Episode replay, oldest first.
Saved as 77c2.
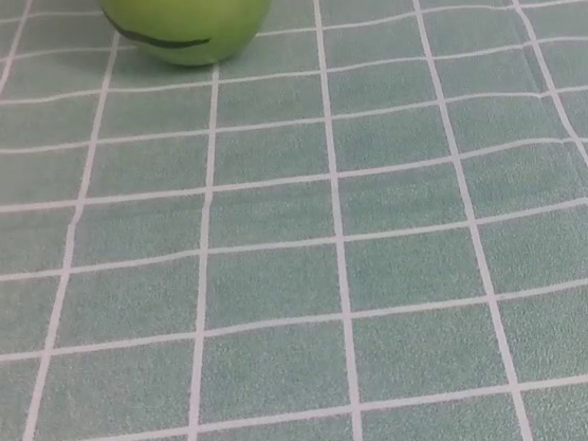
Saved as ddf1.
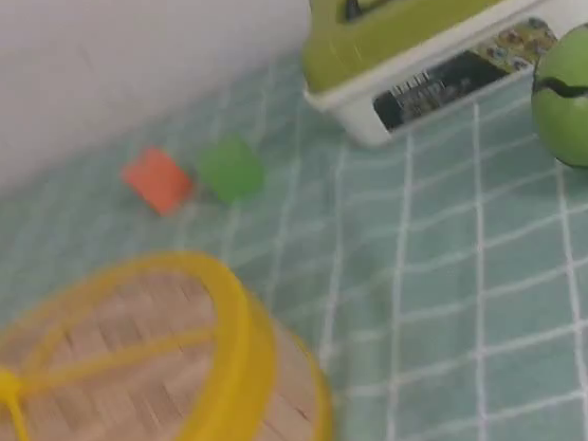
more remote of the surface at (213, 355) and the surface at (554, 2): the surface at (554, 2)
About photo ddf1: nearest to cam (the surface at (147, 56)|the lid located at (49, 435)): the lid located at (49, 435)
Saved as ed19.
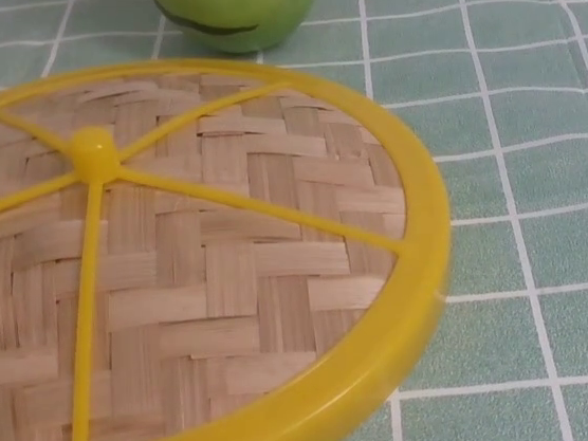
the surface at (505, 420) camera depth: 27.2 cm
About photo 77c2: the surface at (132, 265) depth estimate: 35.4 cm
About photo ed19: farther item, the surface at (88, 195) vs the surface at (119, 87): the surface at (119, 87)
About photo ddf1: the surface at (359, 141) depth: 65.6 cm
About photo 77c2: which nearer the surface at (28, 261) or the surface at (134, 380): the surface at (134, 380)
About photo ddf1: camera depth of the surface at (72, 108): 99.3 cm
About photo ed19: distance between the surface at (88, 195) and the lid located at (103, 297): 4.4 cm
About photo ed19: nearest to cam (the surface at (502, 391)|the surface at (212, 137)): the surface at (502, 391)
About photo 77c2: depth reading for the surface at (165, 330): 32.5 cm
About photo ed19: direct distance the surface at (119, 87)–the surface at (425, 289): 16.3 cm
